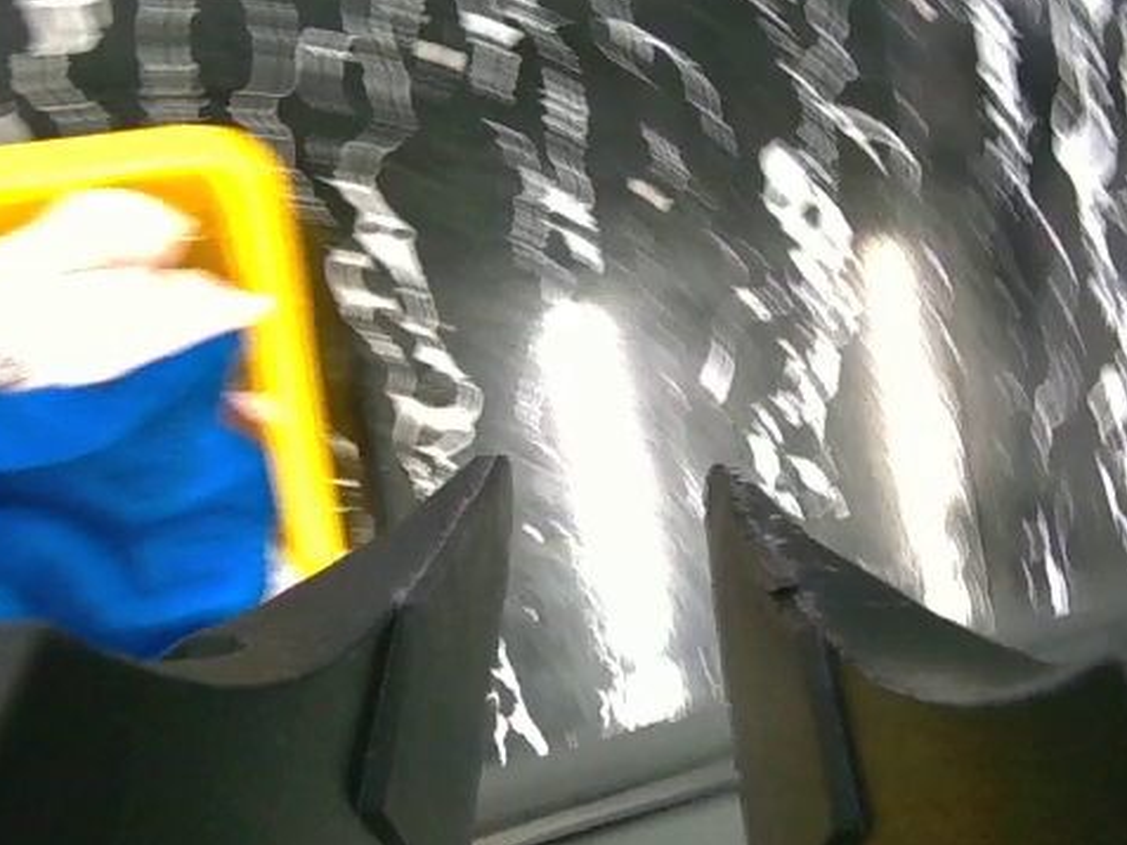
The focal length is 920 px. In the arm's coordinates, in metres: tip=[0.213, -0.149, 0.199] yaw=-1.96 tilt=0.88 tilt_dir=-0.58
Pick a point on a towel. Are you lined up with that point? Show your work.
Towel: pixel (105, 511)
Going straight down, the gripper lands at: (495, 422)
Offset right in the picture ≈ -0.116 m
Offset up in the picture ≈ -0.023 m
Picture right, in the arm's axes = (cos(yaw), sin(yaw)) = (cos(-1.96), sin(-1.96)) = (-0.379, -0.925)
Picture up, in the arm's axes = (-sin(yaw), cos(yaw)) = (0.925, -0.379)
Move = offset right * picture right + offset up * picture up = -0.116 * (-0.379, -0.925) + (-0.023) * (0.925, -0.379) = (0.023, 0.116) m
New position = tip + move = (0.213, -0.149) + (0.023, 0.116) = (0.236, -0.033) m
Distance to move = sqrt(0.023^2 + 0.116^2) = 0.118 m
Lined up (within 0.02 m)? 0.118 >= 0.02, so no
